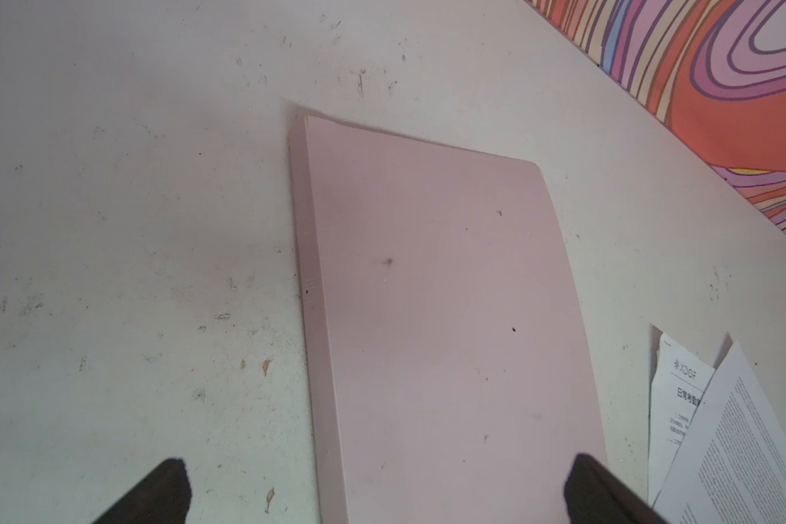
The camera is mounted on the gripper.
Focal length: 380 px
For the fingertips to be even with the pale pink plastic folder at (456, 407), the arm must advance 114 millimetres.
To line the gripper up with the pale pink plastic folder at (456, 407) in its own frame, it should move 56 millimetres right and 93 millimetres down.
